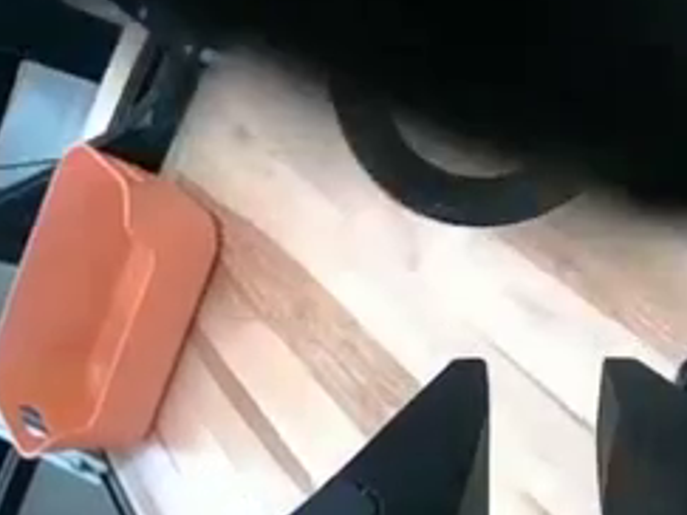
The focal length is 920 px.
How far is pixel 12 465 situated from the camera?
843mm

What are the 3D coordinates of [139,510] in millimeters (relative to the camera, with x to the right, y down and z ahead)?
(-143, 181, 682)

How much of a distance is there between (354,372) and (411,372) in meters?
0.047

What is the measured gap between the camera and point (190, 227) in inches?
25.75

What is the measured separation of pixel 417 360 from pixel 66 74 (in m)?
0.795

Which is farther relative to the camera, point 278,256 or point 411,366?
point 278,256

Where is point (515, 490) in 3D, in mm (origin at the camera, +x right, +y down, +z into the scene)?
(80, 107, 415)

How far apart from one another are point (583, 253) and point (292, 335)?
22.3 cm

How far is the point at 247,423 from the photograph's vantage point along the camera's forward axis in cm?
59.6

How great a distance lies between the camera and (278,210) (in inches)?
24.45

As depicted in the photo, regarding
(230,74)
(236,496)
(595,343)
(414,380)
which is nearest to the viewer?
(595,343)

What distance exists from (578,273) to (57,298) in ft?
1.507

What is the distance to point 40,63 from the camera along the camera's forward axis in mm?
1117

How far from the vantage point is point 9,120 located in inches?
44.32

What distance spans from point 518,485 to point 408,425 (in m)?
0.348

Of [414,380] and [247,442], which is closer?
[414,380]

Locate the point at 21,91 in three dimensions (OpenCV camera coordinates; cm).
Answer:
(-37.4, -19.5, 113.0)

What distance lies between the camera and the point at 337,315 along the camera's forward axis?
545 mm

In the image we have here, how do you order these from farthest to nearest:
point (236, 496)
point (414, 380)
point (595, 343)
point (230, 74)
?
point (230, 74), point (236, 496), point (414, 380), point (595, 343)

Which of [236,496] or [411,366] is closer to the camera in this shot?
[411,366]

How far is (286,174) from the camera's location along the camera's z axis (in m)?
0.622

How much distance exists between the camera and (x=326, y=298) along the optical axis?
1.835 feet

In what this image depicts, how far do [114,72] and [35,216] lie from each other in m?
0.183
